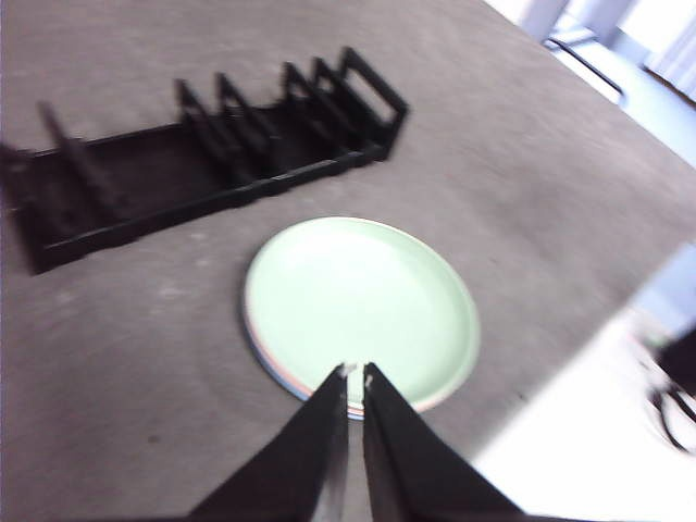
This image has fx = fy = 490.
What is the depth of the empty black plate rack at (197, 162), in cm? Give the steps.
True size ~ 40.3 cm
Edges: (8, 198), (380, 76)
Apparent size = sqrt((380 - 8)**2 + (198 - 76)**2) = 391 px
Depth = focal length * true size / apparent size = 490 * 40.3 / 391 = 50.5 cm
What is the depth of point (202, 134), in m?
0.51
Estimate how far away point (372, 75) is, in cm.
59.5
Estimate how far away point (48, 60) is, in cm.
55.3
